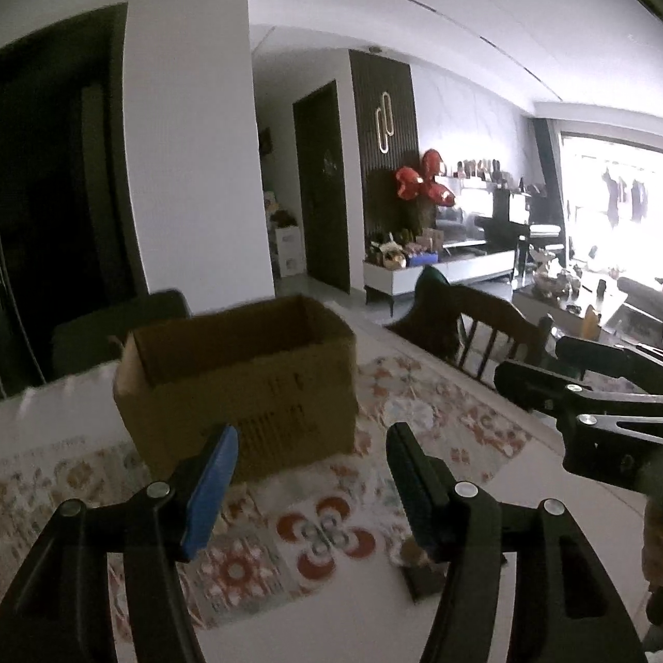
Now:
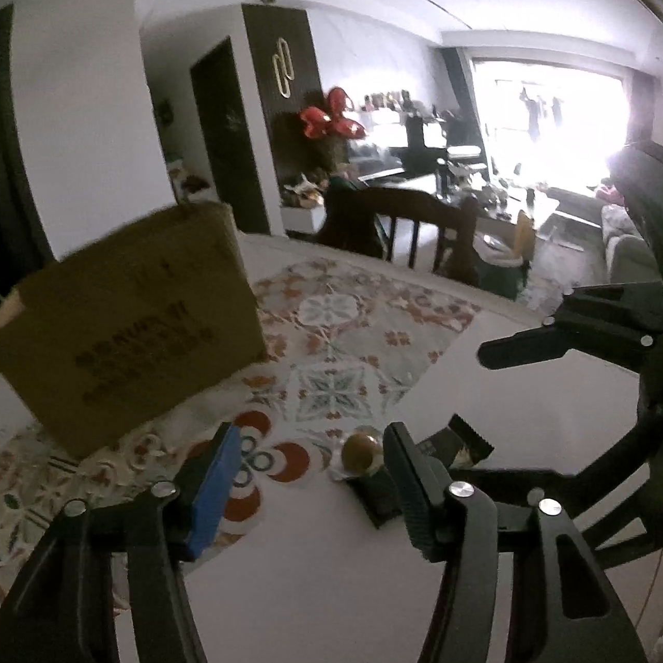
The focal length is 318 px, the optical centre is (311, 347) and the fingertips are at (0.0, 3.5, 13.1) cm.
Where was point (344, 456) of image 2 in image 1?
[402, 548]
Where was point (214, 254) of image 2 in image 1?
[336, 372]
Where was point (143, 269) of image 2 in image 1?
[277, 377]
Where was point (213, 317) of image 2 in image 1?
[321, 417]
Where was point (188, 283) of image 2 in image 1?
[310, 392]
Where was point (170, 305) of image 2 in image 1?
[291, 406]
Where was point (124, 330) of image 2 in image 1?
[248, 418]
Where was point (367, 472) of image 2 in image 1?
[416, 563]
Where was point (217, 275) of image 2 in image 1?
[333, 388]
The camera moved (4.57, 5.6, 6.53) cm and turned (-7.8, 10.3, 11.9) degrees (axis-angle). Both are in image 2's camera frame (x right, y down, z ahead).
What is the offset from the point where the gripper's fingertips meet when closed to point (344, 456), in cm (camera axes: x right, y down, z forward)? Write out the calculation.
Same point in image 1: (402, 548)
Lens distortion: too large to triangulate
Estimated depth ≈ 19.9 cm
Right of the camera ≈ 2.2 cm
Down from the camera ≈ 7.1 cm
Offset = (right, down, depth) - fingertips = (2.2, 7.1, 19.9) - (0.0, 3.5, 13.1) = (2.2, 3.6, 6.8) cm
Is that point where the fingertips would close? no
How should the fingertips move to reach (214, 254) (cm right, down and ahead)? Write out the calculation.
Same point in image 1: (336, 372)
Lens distortion: too large to triangulate
Estimated depth ≈ 23.3 cm
Right of the camera ≈ -7.6 cm
Down from the camera ≈ -7.3 cm
Offset = (right, down, depth) - fingertips = (-7.6, -7.3, 23.3) - (0.0, 3.5, 13.1) = (-7.6, -10.8, 10.2) cm
Is that point where the fingertips would close? no
